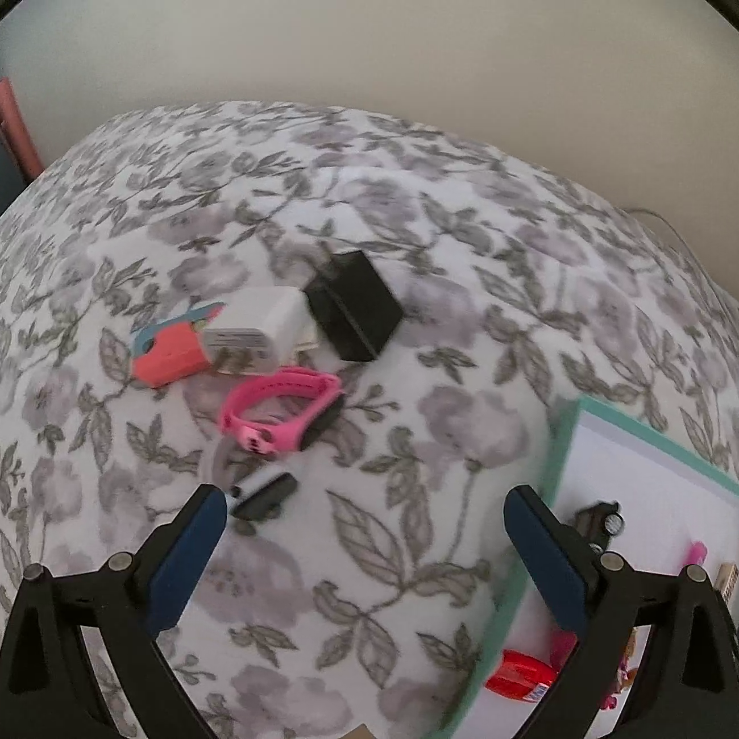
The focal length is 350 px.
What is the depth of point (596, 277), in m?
0.25
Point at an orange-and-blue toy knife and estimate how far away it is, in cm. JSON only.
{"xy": [170, 350], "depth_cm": 19.0}
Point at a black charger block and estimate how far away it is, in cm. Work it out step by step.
Pixel: (355, 306)
Edges: (322, 264), (383, 351)
Size in pixels = sqrt((383 - 322)^2 + (351 - 264)^2) = 106 px
Actual size: about 5.9 cm
Depth = focal length * actual size / size in pixels = 350 * 5.9 / 106 = 19.5 cm
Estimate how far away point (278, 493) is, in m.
0.17
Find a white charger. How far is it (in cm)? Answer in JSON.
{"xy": [257, 331], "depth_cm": 14.7}
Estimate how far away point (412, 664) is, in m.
0.14
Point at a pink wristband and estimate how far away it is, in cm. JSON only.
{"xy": [279, 411], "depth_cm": 19.8}
